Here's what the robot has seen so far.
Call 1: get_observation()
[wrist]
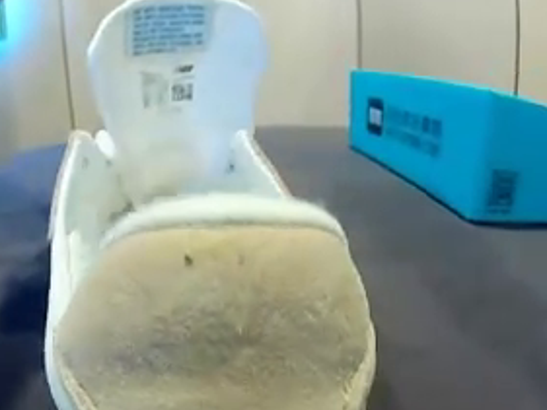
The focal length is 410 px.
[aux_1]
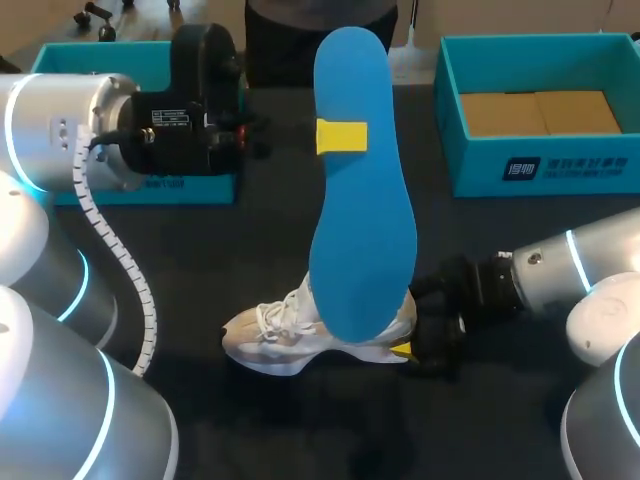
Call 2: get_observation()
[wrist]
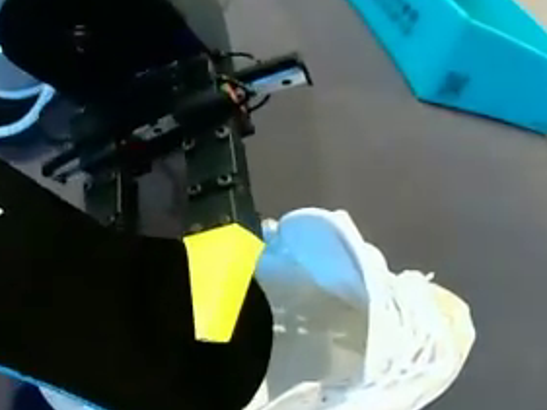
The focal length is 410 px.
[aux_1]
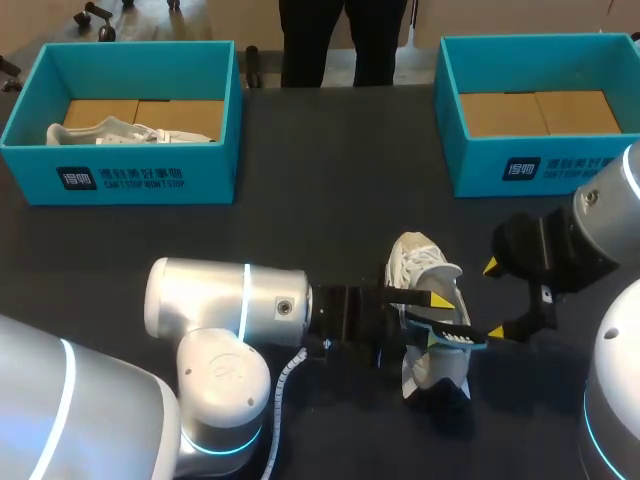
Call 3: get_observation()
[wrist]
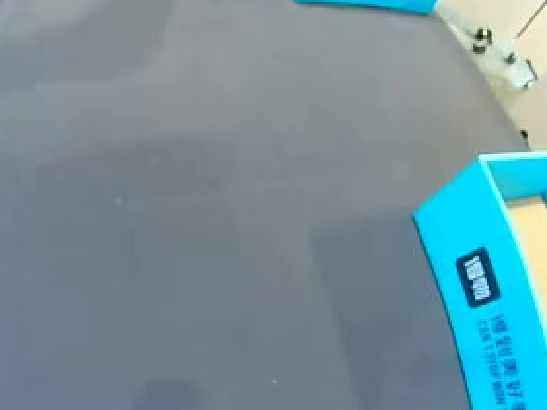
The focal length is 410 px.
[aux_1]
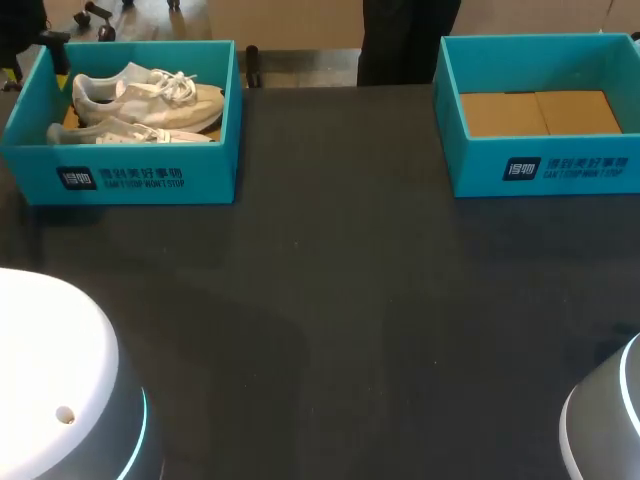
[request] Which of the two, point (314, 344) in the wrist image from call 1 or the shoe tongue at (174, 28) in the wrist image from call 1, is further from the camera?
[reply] shoe tongue at (174, 28) in the wrist image from call 1
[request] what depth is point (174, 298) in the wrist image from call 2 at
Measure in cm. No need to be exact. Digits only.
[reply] 13
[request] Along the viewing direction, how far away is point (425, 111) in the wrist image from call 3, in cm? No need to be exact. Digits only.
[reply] 59
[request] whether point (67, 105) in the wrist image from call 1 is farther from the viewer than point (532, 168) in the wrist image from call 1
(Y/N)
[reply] Y
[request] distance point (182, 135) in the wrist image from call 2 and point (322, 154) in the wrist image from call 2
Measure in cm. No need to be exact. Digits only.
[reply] 25
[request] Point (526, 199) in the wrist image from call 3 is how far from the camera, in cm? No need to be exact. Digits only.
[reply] 57
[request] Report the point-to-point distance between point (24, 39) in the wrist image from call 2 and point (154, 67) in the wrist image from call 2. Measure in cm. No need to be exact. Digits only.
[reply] 5
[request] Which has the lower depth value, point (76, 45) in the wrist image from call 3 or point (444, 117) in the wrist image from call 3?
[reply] point (76, 45) in the wrist image from call 3
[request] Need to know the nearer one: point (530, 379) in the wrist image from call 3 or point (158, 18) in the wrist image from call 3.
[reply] point (530, 379) in the wrist image from call 3
